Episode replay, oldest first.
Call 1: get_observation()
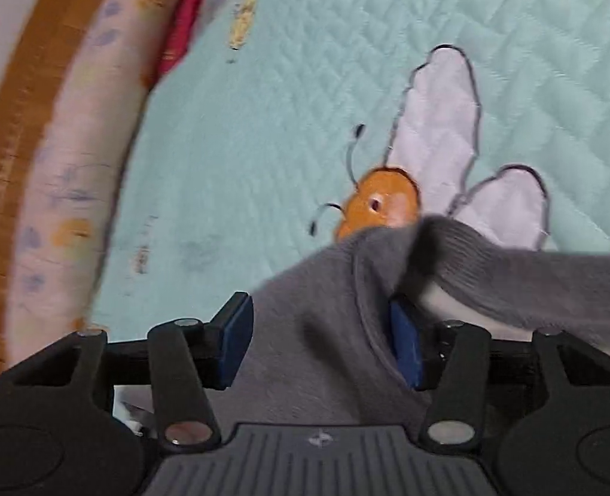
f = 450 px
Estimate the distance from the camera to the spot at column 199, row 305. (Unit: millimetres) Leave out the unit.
425

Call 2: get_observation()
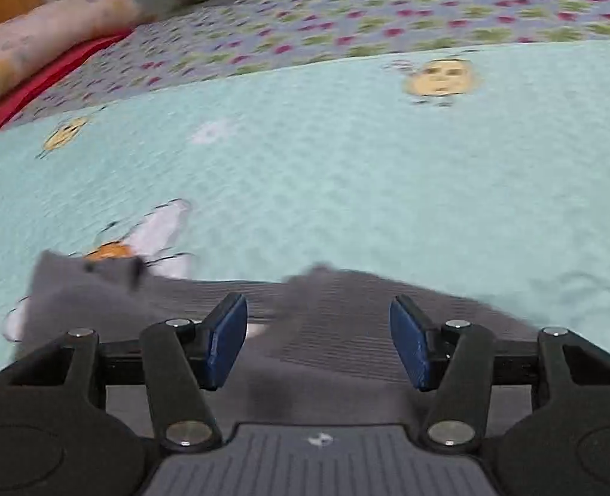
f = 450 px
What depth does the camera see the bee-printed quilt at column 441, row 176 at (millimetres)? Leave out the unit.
305

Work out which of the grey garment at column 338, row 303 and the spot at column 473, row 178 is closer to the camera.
grey garment at column 338, row 303

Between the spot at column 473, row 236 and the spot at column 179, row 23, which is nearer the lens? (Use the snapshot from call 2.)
spot at column 473, row 236

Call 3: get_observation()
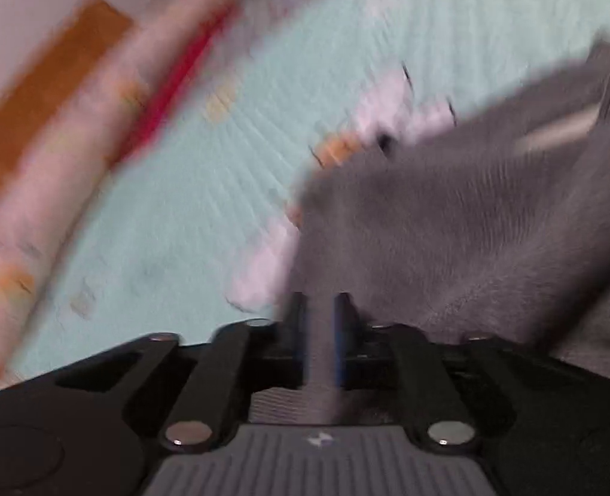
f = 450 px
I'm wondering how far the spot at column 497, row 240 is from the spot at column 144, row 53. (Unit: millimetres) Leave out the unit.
1268

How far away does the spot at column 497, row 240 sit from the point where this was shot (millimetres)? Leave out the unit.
122

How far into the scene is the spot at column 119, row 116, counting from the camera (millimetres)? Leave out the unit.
1058

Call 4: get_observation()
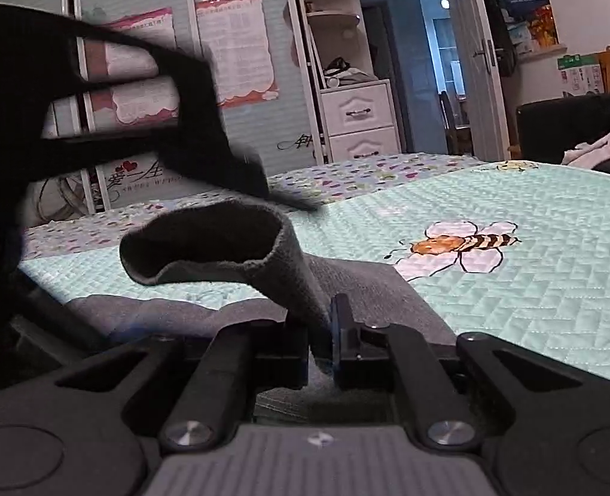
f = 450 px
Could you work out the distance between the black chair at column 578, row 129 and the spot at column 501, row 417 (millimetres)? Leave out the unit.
1746

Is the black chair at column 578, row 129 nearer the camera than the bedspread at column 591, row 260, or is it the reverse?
bedspread

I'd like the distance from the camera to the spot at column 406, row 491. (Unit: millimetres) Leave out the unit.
51

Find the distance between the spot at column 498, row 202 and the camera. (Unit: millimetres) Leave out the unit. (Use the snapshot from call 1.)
158

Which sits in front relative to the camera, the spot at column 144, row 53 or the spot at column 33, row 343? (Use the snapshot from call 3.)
spot at column 33, row 343

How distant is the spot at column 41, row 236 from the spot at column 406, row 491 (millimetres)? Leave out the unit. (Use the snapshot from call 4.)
1357

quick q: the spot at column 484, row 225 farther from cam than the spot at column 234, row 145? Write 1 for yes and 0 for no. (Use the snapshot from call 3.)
0

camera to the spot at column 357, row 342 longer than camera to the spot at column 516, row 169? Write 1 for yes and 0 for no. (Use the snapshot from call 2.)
0

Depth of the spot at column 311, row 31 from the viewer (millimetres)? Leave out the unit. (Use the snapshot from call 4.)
2337

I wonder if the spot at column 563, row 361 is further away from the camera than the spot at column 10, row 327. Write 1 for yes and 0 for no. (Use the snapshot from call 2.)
0

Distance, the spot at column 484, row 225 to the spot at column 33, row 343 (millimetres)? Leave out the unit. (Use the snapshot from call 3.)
936

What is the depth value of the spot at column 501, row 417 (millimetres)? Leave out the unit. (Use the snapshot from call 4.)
65

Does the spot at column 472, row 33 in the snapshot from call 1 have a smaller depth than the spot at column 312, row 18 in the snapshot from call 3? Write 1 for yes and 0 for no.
1

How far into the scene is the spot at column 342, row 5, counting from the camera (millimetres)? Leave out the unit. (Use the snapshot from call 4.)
2459

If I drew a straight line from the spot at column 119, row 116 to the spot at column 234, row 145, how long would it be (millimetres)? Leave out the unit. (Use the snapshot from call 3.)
736

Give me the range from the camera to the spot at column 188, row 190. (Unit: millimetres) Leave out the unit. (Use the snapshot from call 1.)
542

